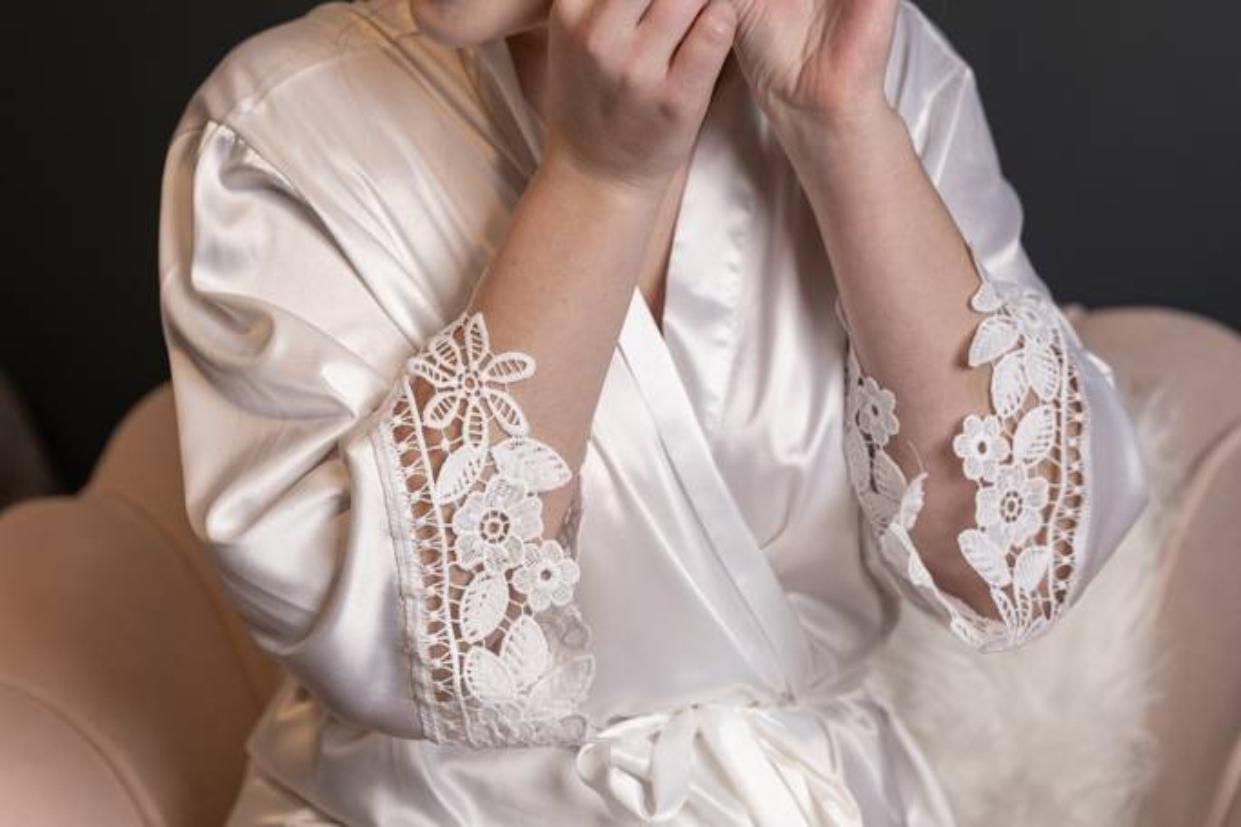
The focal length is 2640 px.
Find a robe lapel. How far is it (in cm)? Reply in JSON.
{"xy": [673, 393], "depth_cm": 131.5}
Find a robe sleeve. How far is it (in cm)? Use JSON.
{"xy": [362, 473], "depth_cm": 121.1}
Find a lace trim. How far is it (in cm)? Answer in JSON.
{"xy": [486, 551], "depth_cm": 121.1}
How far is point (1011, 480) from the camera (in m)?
1.292
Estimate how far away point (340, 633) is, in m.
1.220
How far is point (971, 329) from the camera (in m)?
1.299
